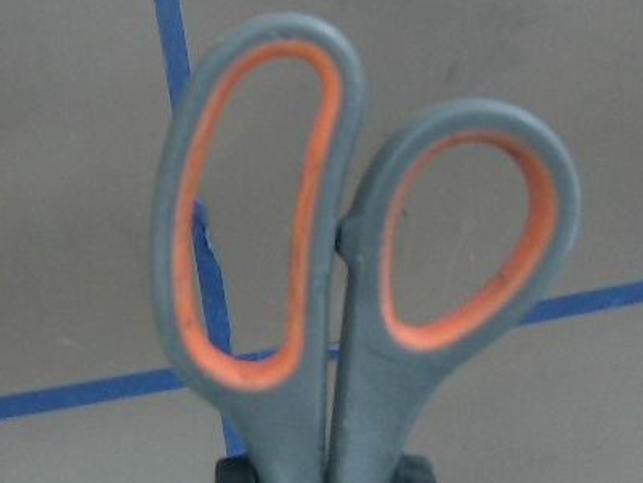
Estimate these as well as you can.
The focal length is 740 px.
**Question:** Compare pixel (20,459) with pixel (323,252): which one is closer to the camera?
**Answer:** pixel (323,252)

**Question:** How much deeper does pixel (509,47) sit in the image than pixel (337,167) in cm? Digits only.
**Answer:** 18.8

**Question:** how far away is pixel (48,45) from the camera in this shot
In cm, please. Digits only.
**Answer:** 29.1

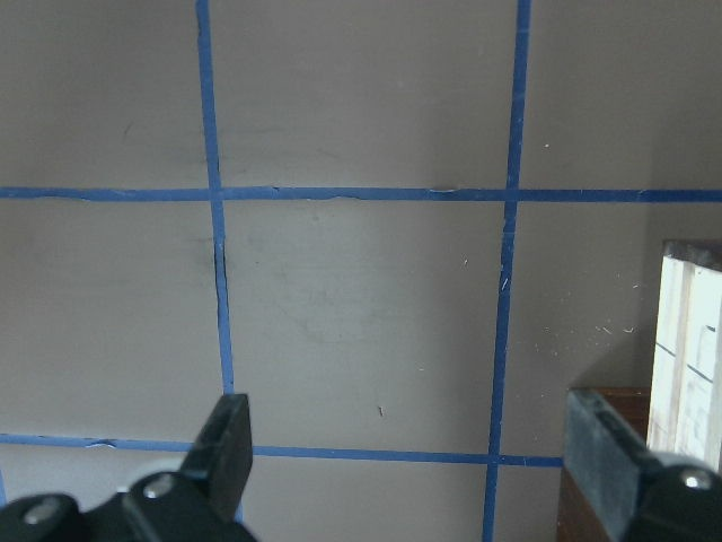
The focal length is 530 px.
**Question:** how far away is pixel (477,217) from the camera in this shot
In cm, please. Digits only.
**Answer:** 42.3

